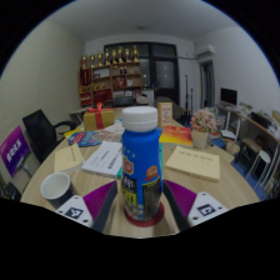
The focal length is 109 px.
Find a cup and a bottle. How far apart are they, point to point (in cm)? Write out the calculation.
Cup: pixel (56, 188), depth: about 17.4 cm
Bottle: pixel (141, 163), depth: about 11.8 cm
Offset across the image: about 21.3 cm
Depth offset = 17.4 - 11.8 = 5.6 cm
Total distance = sqrt(offset across the image^2 + depth offset^2) = sqrt(21.3^2 + 5.6^2) = 22.0 cm
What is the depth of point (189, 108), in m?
3.301
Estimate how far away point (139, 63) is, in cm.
246.4
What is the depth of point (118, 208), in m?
0.213
